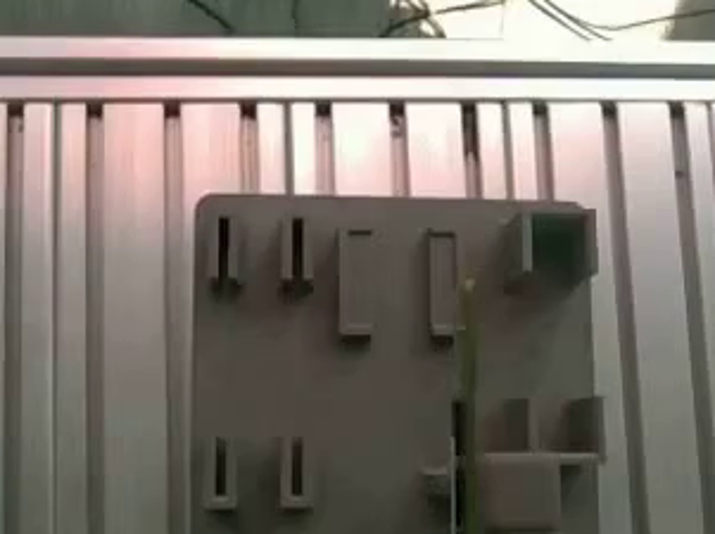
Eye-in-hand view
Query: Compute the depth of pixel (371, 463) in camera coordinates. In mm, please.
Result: 469
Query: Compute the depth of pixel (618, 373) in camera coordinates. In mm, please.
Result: 494
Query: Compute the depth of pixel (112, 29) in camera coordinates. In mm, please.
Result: 1396
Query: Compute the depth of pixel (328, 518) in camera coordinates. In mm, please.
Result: 463
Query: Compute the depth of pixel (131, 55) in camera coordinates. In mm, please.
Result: 510
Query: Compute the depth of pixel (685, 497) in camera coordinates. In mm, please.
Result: 483
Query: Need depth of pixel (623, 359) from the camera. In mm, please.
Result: 499
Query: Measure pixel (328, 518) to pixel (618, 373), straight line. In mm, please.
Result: 171
